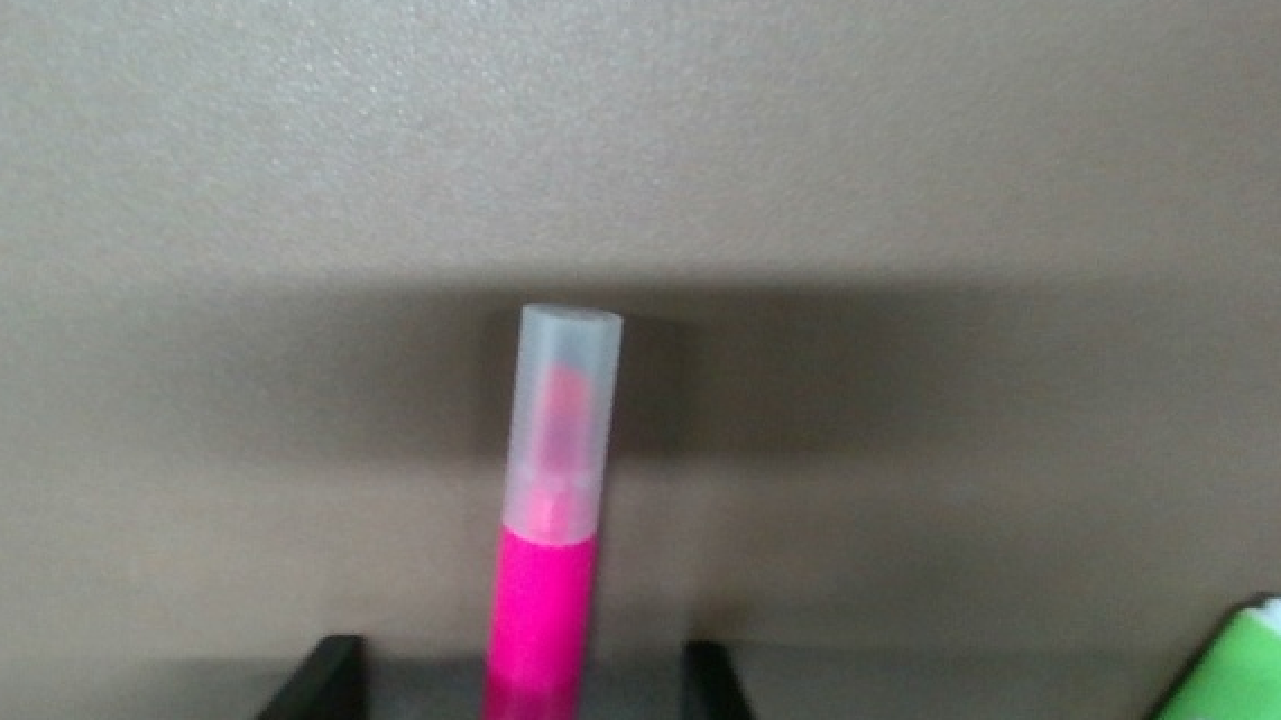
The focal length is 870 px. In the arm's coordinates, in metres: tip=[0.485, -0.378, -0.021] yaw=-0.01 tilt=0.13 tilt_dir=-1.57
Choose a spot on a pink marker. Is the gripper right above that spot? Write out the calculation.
Pink marker: at (550, 568)
Spot straight below the gripper: (519, 681)
Offset right in the picture ≈ 0.008 m
Offset up in the picture ≈ 0.034 m
Picture right, in the arm's axes = (cos(yaw), sin(yaw)) = (cos(-0.01), sin(-0.01)) = (1.000, -0.010)
Picture up, in the arm's axes = (-sin(yaw), cos(yaw)) = (0.010, 1.000)
Move = offset right × picture right + offset up × picture up = 0.008 × (1.000, -0.010) + 0.034 × (0.010, 1.000) = (0.008, 0.034) m
Target = tip + move = (0.485, -0.378) + (0.008, 0.034) = (0.493, -0.344) m
Length of the move = √(0.008² + 0.034²) = 0.035 m
Lined up (within 0.02 m)? 0.035 ≥ 0.02, so no
